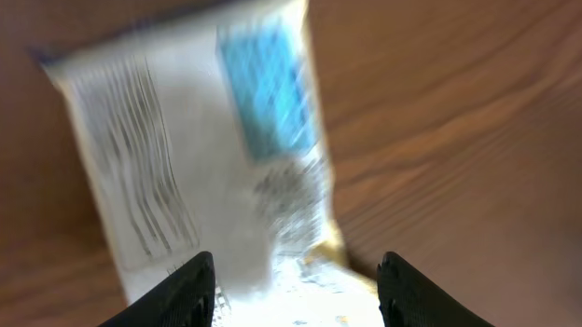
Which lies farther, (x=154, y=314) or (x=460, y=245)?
(x=460, y=245)

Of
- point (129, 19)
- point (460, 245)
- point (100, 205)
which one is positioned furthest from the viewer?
point (460, 245)

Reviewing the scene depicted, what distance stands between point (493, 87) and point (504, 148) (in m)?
0.05

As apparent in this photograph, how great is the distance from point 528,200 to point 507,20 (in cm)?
14.6

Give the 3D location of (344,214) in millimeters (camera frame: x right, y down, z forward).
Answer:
(32, 31, 181)

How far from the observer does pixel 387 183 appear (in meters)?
0.19

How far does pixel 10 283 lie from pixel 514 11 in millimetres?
377

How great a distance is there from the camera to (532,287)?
0.662 ft

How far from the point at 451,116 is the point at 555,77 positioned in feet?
0.37

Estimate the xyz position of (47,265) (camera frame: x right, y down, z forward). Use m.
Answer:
(-0.116, 0.049, 0.144)

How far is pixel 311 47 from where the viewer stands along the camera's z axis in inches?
7.72

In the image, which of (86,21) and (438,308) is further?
(86,21)

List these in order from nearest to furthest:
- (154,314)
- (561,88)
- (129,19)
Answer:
(154,314), (129,19), (561,88)

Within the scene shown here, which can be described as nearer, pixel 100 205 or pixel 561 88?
pixel 100 205

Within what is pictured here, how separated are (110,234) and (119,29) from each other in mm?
114

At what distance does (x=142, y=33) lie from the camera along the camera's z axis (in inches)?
6.84

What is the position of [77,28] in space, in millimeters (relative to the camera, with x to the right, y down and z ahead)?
(-117, -74, 166)

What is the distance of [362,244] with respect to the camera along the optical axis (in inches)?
7.10

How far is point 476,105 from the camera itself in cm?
21.8

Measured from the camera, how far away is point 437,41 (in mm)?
221

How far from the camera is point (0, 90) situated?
15.3 centimetres

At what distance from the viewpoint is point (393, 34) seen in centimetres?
21.3

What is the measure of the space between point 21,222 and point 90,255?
0.04m
